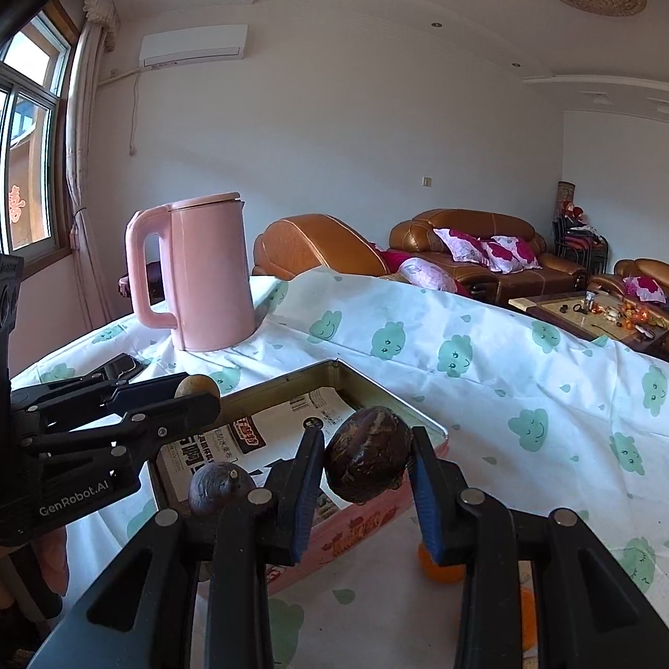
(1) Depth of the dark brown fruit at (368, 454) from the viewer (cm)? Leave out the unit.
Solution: 10.3
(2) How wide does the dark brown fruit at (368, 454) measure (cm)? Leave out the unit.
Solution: 3.0
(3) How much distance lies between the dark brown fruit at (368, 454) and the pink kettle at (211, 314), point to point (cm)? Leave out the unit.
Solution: 37.0
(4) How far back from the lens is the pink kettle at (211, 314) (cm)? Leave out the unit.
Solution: 39.5
